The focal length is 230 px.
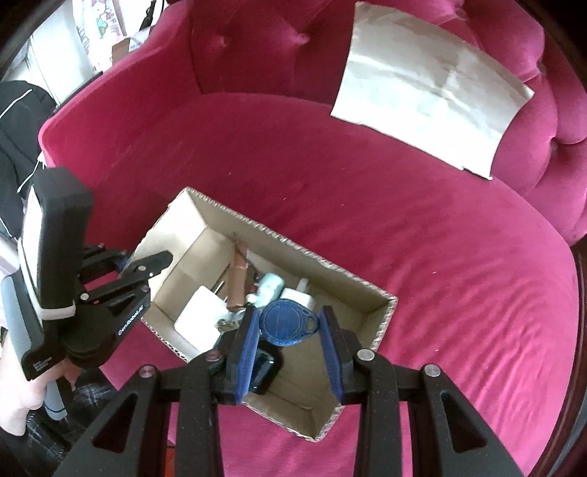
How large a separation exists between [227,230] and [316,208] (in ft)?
0.350

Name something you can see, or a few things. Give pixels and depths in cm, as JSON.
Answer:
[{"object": "pale flat sheet", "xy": [429, 88], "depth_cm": 23.7}, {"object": "round blue key tag", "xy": [288, 321], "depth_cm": 12.2}, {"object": "box", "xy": [330, 264], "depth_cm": 16.6}]

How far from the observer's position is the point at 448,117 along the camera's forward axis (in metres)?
0.255

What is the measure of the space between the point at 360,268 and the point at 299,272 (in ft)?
0.221

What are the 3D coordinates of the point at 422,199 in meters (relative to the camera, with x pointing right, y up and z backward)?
(0.179, 0.077, -0.261)

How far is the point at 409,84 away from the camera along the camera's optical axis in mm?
250

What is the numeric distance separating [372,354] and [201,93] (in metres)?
0.627

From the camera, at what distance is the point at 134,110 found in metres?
0.321

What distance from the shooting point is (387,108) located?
294 millimetres

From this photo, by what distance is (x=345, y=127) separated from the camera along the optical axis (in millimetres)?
324

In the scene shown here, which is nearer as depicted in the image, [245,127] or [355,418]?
[355,418]

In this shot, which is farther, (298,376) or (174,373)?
(298,376)

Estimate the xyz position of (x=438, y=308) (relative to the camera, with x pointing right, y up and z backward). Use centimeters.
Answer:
(16.3, -5.8, -20.3)

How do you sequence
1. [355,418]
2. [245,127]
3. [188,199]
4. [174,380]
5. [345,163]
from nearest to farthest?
[174,380]
[355,418]
[188,199]
[345,163]
[245,127]

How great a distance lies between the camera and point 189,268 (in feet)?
0.768

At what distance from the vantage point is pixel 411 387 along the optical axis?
64 mm

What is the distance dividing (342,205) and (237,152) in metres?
0.179

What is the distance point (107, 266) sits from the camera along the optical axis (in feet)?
0.512
